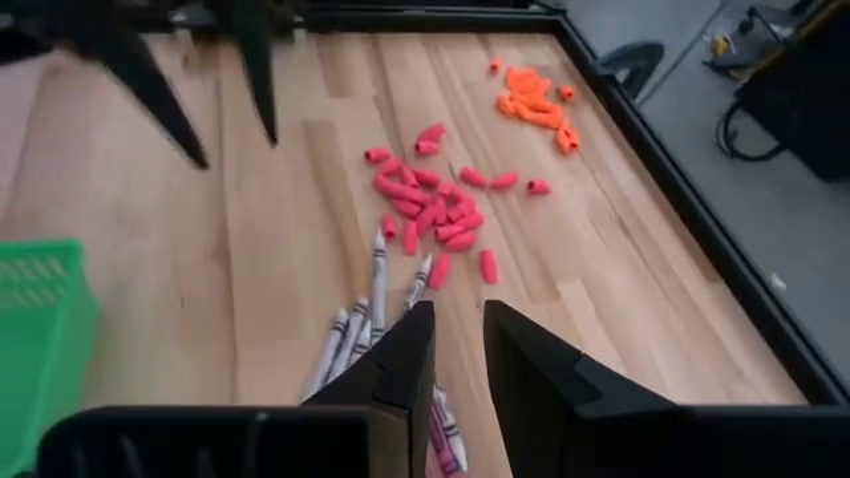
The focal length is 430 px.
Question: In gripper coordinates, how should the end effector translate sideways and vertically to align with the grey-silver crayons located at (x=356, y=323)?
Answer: Move 2.1 inches to the left and 3.6 inches down.

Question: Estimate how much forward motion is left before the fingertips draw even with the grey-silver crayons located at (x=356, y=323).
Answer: The grey-silver crayons located at (x=356, y=323): 5.8 inches.

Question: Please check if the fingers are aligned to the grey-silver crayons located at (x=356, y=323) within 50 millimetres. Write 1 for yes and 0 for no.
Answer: 0

